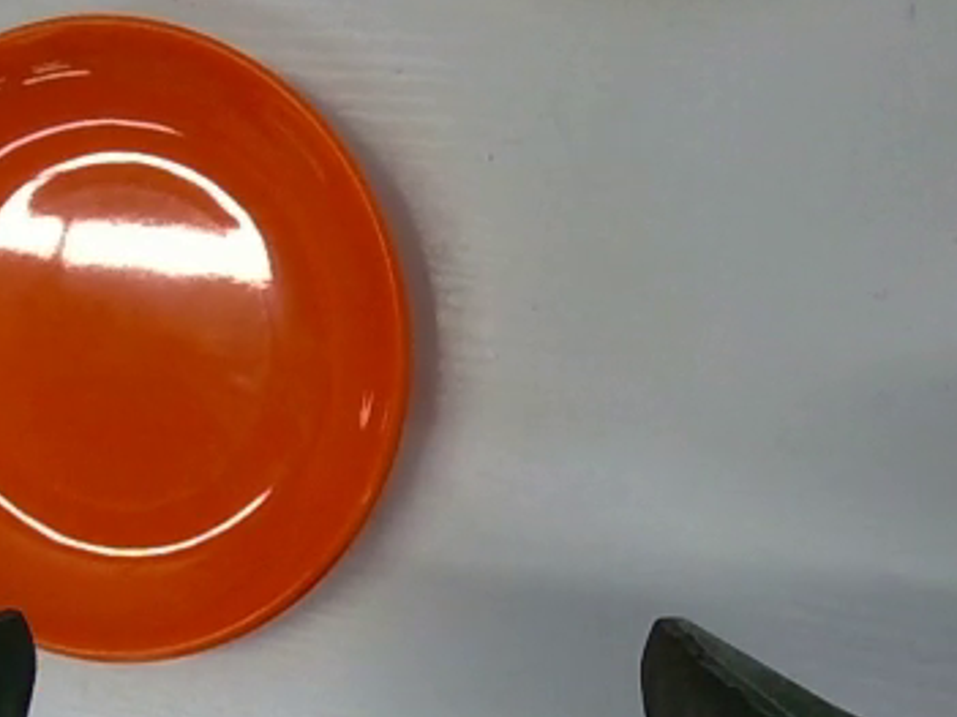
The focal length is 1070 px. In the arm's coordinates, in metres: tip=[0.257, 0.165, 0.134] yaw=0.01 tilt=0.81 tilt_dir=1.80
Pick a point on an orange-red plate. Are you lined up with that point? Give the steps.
Orange-red plate: at (115, 333)
Where the gripper would land if lowered vertically: (458, 545)
Gap right in the image ≈ -0.085 m
Gap up in the image ≈ 0.052 m
Image right, in the arm's axes = (cos(yaw), sin(yaw)) = (cos(0.01), sin(0.01)) = (1.000, 0.010)
Image up, in the arm's axes = (-sin(yaw), cos(yaw)) = (-0.010, 1.000)
Move = gap right × image right + gap up × image up = -0.085 × (1.000, 0.010) + 0.052 × (-0.010, 1.000) = (-0.086, 0.051) m
Goal = tip + move = (0.257, 0.165) + (-0.086, 0.051) = (0.171, 0.216) m
Distance to move = √((-0.086)² + 0.051²) = 0.100 m
Lined up (within 0.02 m)? 0.100 ≥ 0.02, so no
